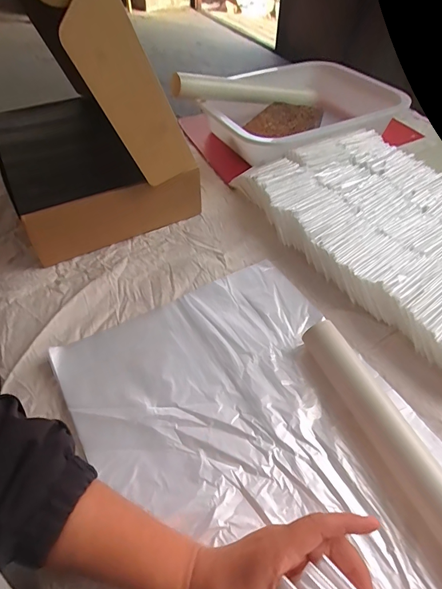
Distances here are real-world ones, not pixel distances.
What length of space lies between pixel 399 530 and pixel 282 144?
55.5 centimetres

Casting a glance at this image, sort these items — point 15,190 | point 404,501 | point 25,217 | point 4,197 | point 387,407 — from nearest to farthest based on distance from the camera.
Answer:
point 404,501 < point 387,407 < point 25,217 < point 15,190 < point 4,197

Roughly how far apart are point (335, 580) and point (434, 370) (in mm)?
278

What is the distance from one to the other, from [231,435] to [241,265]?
0.779 ft

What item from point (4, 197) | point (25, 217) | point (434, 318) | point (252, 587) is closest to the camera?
point (252, 587)

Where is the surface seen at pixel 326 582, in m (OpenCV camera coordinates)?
(0.067, 0.182, 0.232)

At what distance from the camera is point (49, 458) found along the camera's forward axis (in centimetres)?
26.1

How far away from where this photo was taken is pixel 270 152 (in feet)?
2.084

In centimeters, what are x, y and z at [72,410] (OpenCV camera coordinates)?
(-15.3, 11.9, 37.7)

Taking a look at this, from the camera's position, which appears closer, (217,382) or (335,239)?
(217,382)

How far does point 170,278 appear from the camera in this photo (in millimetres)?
508

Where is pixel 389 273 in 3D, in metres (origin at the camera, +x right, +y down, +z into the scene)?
(0.209, -0.026, 0.455)

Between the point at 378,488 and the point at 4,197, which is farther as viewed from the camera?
the point at 4,197

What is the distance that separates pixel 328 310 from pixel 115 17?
45.7 centimetres

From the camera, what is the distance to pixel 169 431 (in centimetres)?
36.8

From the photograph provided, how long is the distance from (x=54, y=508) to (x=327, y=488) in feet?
0.762

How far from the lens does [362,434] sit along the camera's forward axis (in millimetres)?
363

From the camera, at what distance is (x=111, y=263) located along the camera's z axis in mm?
517

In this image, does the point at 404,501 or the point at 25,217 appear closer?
the point at 404,501

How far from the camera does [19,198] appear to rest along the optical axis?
52.3 cm

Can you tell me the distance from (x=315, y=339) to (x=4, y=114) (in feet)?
2.231

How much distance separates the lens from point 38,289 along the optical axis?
1.631 feet

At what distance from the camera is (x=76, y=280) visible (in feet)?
1.629
